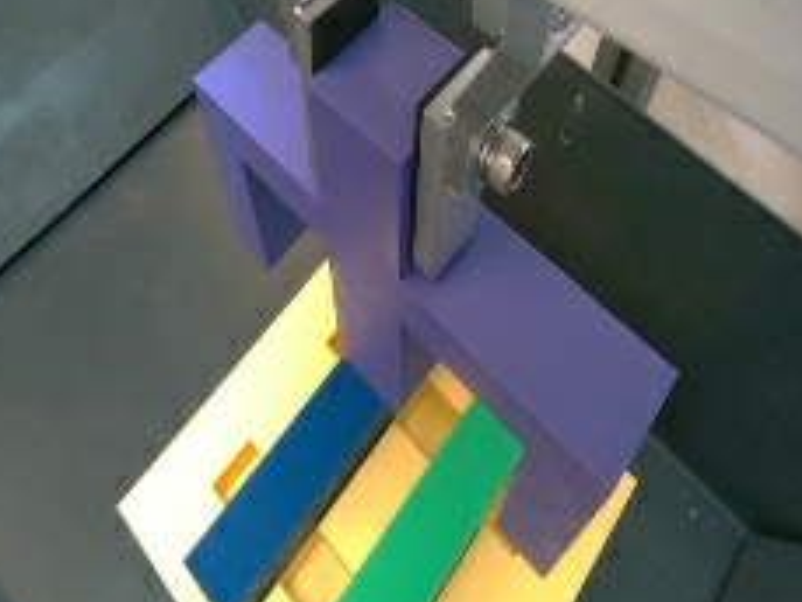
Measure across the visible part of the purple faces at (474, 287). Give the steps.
Actual span ≈ 15.8 cm
Edges: (250, 28), (628, 464)
Span in the image = √((628 - 250)² + (464 - 28)²) = 577 px
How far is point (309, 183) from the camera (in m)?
0.163
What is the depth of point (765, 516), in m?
0.364
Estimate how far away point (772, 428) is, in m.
0.320
